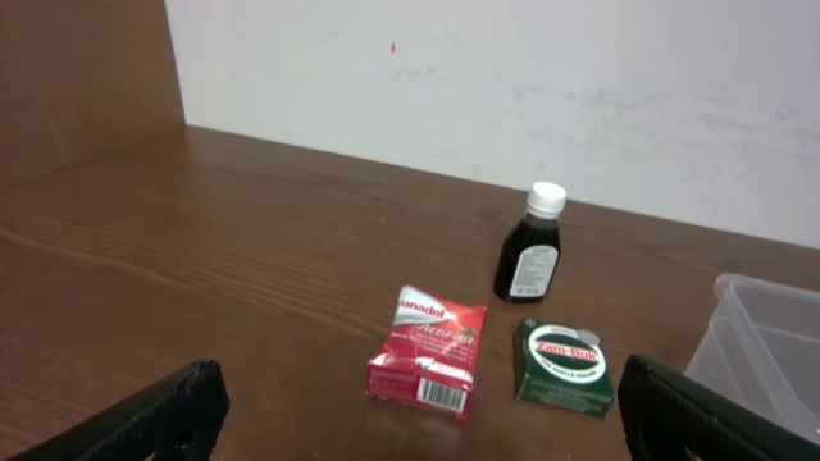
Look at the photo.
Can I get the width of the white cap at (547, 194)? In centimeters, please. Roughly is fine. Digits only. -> 3
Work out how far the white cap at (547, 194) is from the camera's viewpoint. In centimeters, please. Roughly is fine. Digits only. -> 34
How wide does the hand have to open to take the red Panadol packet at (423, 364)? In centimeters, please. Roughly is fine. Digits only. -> 6
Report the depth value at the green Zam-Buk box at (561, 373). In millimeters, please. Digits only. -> 286
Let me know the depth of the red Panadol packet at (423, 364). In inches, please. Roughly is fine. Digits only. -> 11
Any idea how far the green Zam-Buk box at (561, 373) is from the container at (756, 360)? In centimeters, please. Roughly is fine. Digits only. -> 11
